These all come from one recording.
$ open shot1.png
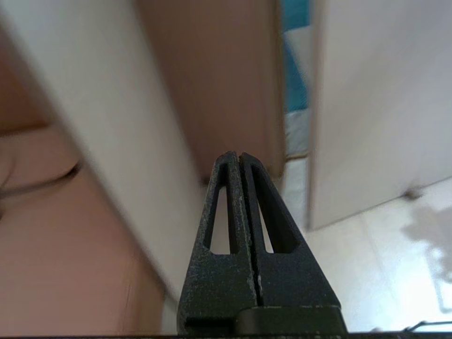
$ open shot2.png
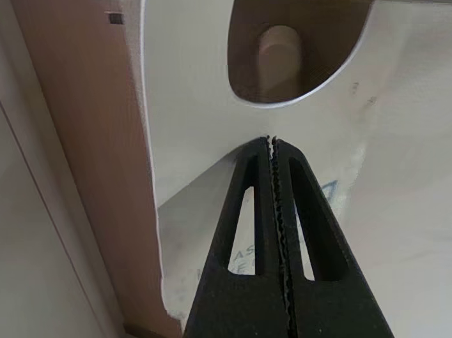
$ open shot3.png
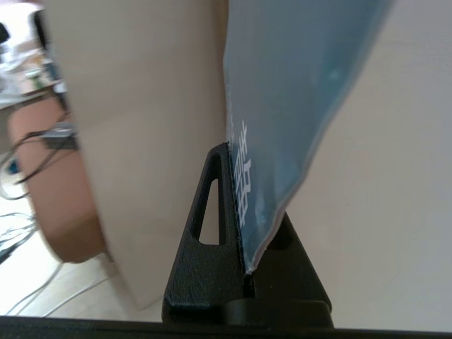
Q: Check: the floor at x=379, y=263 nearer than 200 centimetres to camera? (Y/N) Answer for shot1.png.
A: Y
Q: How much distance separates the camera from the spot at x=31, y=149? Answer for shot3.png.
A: ~95.6 centimetres
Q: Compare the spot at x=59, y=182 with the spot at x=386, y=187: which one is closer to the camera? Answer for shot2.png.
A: The spot at x=386, y=187
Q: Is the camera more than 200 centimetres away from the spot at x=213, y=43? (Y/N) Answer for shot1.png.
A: N
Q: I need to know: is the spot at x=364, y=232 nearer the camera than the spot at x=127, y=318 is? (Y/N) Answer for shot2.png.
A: Y
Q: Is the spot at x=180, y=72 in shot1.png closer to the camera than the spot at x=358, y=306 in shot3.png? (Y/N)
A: N
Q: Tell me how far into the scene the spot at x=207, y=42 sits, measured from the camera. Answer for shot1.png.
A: ~78.0 centimetres
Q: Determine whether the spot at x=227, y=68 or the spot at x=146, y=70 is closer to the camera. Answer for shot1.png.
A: The spot at x=146, y=70
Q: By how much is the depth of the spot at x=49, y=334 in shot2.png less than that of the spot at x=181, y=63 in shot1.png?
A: 10.7 centimetres
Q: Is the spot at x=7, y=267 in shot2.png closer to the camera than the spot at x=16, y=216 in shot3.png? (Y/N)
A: Y
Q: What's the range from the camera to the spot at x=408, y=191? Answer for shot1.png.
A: ~90.5 centimetres
